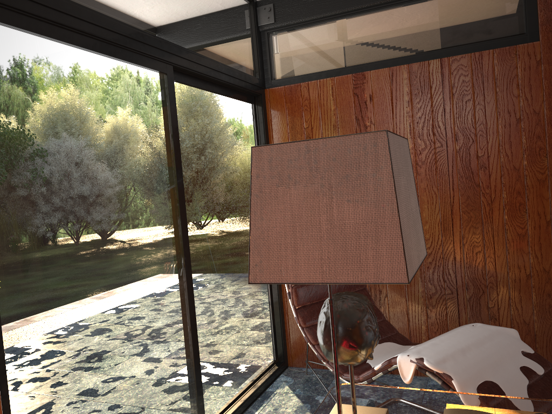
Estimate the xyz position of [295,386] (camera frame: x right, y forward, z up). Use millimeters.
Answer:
(123, 3066, -1150)

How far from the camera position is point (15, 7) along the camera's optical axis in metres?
1.54

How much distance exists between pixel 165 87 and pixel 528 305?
2.36 m

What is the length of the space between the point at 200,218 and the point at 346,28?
1.59m

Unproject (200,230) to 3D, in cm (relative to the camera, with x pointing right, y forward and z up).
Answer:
(-41, 258, -13)

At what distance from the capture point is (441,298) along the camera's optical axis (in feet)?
9.74

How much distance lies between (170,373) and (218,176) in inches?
44.4

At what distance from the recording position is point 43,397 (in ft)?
5.13

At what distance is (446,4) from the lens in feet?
9.42

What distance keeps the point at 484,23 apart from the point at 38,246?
2.64 m

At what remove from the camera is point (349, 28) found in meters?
3.11

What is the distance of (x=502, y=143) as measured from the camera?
2.78 m

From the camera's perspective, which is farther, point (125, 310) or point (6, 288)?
point (125, 310)

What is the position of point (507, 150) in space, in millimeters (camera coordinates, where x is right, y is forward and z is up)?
(1340, 2767, 329)

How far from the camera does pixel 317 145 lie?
91 cm

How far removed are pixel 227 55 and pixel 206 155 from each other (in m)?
0.67

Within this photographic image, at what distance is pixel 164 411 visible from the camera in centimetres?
213

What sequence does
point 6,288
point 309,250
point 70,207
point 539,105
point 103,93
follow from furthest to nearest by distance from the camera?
point 539,105 > point 103,93 > point 70,207 > point 6,288 > point 309,250

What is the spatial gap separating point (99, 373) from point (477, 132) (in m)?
2.37

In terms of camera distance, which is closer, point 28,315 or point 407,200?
point 407,200

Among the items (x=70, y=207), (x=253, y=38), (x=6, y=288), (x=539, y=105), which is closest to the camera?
(x=6, y=288)

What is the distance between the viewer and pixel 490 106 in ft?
9.14
